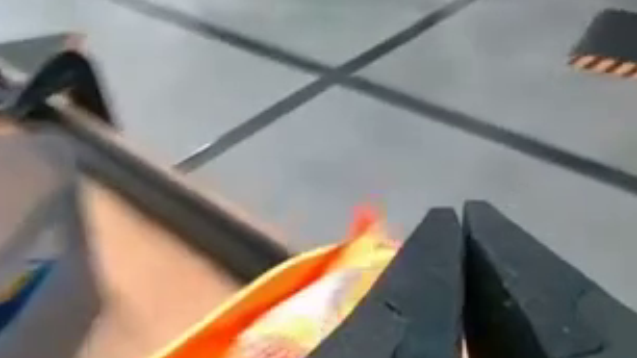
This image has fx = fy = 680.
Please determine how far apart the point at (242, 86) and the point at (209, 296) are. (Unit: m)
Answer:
Around 1.73 m.
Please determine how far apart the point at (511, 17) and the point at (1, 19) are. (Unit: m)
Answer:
Around 1.90 m.
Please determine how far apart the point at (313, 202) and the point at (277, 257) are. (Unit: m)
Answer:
Around 1.21 m.
